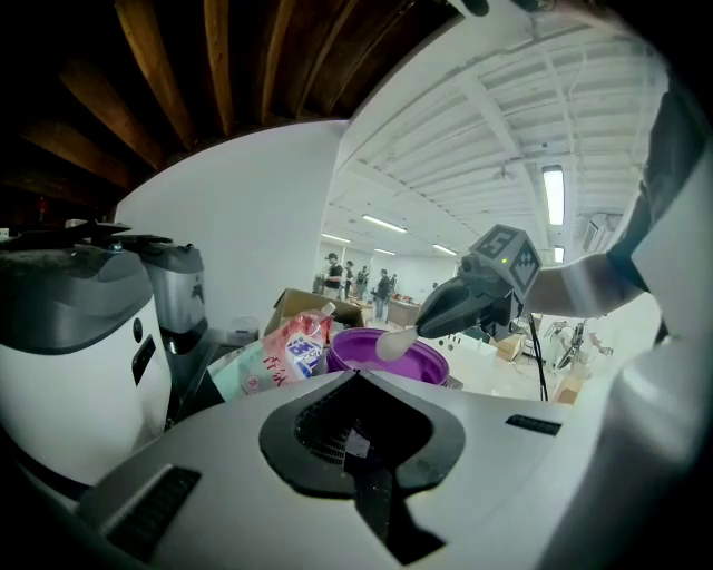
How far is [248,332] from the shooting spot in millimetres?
845

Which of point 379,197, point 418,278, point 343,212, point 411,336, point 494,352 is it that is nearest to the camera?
point 411,336

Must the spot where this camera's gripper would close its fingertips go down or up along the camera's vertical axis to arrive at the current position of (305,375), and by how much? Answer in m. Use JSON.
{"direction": "down", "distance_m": 0.117}

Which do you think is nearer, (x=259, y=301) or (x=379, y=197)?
(x=259, y=301)

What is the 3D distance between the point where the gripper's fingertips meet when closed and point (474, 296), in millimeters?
180

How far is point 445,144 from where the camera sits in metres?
1.325

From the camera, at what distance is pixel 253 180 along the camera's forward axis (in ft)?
3.345

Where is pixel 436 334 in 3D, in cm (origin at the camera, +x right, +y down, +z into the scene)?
(11.0, 6.3, 21.2)

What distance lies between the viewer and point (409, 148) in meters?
1.552

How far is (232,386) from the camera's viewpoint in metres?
0.210

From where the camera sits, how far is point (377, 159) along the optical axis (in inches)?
74.43

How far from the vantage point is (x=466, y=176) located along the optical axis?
5.687 ft

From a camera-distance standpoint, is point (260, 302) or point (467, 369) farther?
point (467, 369)

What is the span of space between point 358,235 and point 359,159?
10.126 ft

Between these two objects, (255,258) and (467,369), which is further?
(467,369)

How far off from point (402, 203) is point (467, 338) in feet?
8.850

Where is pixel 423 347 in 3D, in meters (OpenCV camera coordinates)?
(0.119, 0.102, 0.268)

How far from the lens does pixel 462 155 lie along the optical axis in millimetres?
1389

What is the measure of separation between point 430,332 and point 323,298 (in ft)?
2.956

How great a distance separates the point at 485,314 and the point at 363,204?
3.685 meters

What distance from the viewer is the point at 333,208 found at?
380.7cm

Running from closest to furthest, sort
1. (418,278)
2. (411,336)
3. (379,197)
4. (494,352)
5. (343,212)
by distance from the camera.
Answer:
(411,336)
(494,352)
(379,197)
(343,212)
(418,278)

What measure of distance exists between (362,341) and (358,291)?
4.789 m

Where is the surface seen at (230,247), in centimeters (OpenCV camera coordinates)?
(-89.4, -29.4, 103.6)

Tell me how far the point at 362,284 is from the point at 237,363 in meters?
4.816

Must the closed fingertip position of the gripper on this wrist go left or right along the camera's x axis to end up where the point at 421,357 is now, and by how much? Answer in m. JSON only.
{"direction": "right", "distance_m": 0.107}

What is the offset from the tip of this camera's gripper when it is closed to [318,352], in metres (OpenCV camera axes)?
(-0.087, 0.086, 0.240)
